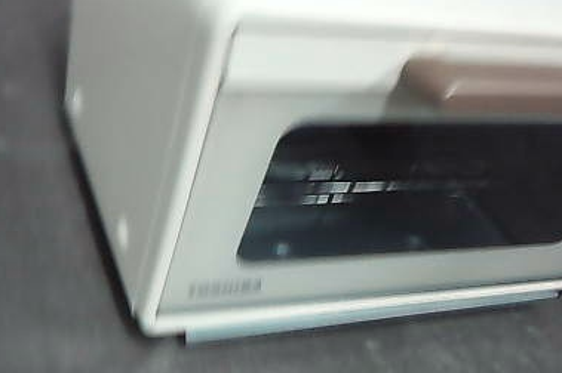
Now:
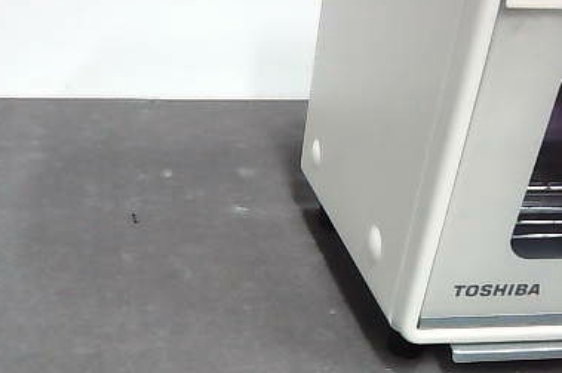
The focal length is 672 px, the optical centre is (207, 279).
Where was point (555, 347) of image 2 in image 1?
[271, 323]
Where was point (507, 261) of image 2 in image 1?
[234, 266]
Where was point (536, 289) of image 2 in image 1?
[258, 284]
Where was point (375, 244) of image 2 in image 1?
[123, 238]
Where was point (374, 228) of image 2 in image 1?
[123, 220]
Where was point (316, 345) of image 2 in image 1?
[67, 320]
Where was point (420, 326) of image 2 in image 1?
[157, 318]
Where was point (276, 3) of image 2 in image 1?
out of view
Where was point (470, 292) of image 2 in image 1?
[202, 290]
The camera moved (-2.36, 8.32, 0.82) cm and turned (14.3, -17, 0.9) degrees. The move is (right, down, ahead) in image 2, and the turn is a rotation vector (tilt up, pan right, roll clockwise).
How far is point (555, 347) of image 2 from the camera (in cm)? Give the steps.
Match in image 1: (271, 323)
Lens distortion: small
Corrected for the turn = (271, 323) rotated by (-14.3, 17, -0.9) degrees = (497, 507)
Shift in y = 507 - 347 = 160 px
Pixels from centre = 507 - 279 = 228 px
Depth = (focal length × move down - pixels from centre × move ahead) / shift = (672 × 8.32 - 228 × 0.82) / 160 = (5591.04 - 186.96) / 160 = 5404.08 / 160 = 33.8 cm
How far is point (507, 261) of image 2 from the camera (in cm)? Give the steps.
Match in image 1: (234, 266)
Lens distortion: small
Corrected for the turn = (234, 266) rotated by (-14.3, 17, -0.9) degrees = (448, 440)
Shift in y = 440 - 261 = 179 px
Pixels from centre = 440 - 279 = 161 px
Depth = (focal length × move down - pixels from centre × move ahead) / shift = (672 × 8.32 - 161 × 0.82) / 179 = (5591.04 - 132.02) / 179 = 5459.02 / 179 = 30.5 cm
